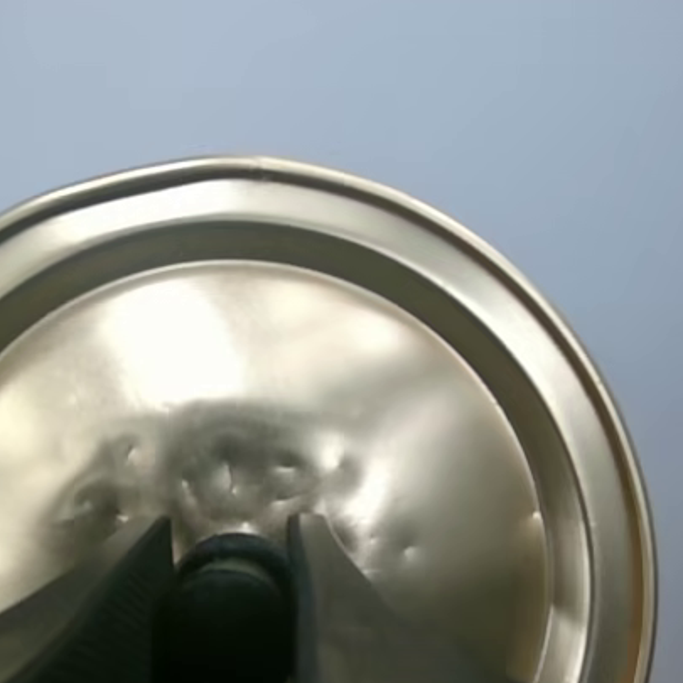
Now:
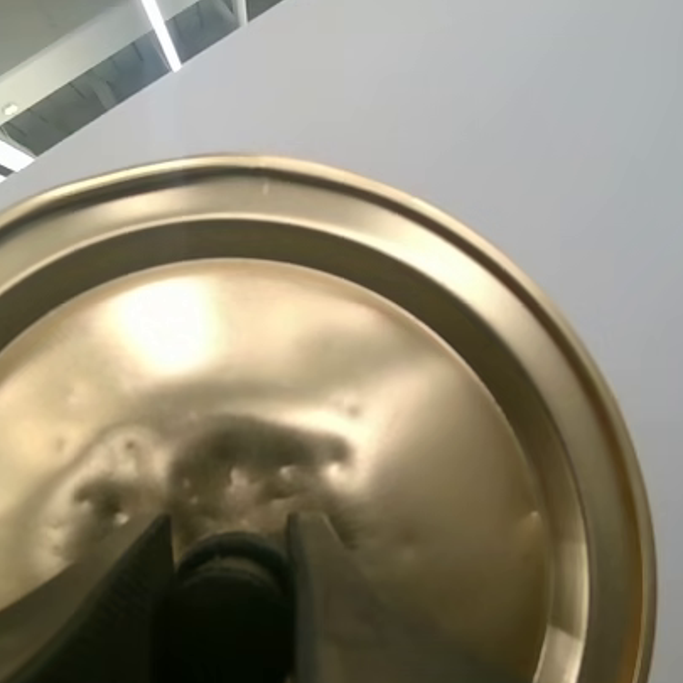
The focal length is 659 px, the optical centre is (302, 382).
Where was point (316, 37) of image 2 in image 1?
out of view
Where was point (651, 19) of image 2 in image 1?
out of view
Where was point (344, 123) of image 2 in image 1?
out of view
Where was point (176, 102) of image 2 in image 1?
out of view
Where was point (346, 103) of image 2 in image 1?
out of view
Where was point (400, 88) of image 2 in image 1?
out of view
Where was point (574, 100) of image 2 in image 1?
out of view
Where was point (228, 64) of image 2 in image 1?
out of view
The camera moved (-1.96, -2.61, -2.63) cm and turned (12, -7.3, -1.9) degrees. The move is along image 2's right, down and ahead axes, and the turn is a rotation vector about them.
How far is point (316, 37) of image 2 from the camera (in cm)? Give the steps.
Match in image 1: out of view, so can't triangulate
Depth ≈ 39.5 cm
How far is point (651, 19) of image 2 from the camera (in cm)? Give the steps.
Match in image 1: out of view, so can't triangulate
Depth ≈ 37.6 cm
